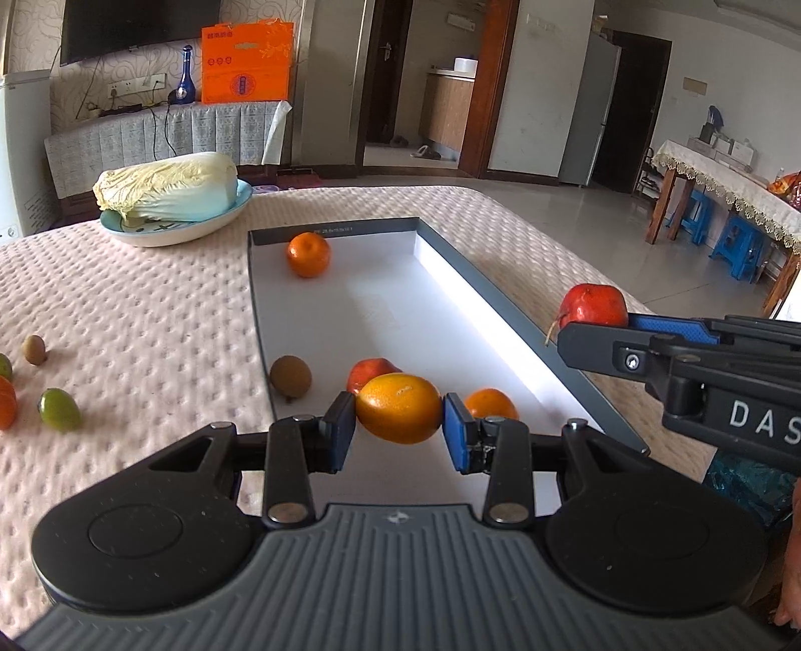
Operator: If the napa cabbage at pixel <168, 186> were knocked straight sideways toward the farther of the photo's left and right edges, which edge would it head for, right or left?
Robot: right
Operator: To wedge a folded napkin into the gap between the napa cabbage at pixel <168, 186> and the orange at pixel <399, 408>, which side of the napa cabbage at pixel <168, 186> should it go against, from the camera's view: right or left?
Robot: right
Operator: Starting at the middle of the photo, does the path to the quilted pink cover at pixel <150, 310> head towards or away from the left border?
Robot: towards
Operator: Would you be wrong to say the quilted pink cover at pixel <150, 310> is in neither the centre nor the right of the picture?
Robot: no
